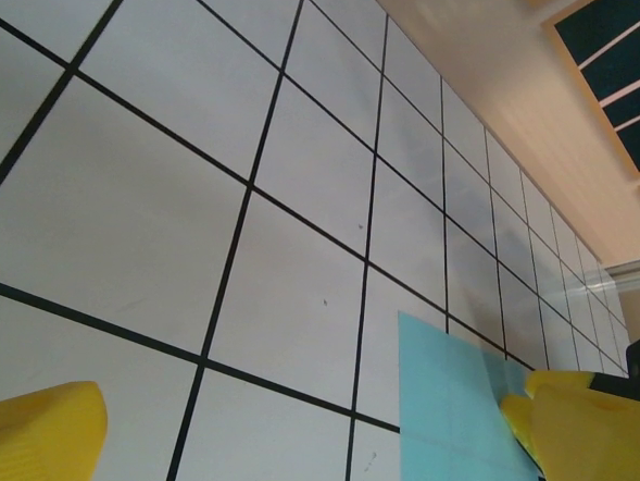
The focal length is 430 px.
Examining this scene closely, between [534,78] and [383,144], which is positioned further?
[534,78]

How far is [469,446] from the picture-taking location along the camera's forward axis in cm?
31.2

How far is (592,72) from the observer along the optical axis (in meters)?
0.524

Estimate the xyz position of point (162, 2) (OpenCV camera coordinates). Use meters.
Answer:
(-0.087, -0.132, 0.236)

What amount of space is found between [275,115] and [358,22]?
0.185 metres

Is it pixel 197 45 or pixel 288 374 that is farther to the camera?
pixel 197 45

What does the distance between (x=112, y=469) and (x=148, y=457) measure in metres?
0.013

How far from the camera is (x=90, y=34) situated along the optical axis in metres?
0.199

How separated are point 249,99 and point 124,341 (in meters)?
0.161

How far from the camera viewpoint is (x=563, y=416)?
84 mm

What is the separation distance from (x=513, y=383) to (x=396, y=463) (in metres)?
0.192

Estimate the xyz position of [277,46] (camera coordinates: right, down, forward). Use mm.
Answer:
(-30, -135, 300)

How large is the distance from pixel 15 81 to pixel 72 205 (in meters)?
0.054

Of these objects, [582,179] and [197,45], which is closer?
[197,45]

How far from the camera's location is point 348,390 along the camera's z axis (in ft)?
0.800

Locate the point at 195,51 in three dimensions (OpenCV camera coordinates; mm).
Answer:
(-71, -107, 242)

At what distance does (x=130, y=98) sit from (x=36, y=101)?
4.2 cm

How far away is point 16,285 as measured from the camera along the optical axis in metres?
0.147

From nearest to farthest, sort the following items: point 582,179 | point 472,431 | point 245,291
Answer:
1. point 245,291
2. point 472,431
3. point 582,179

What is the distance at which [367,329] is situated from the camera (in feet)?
0.893

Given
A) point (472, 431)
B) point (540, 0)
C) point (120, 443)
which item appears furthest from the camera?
point (540, 0)

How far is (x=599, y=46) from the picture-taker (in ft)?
1.638

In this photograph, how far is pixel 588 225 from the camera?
29.77 inches
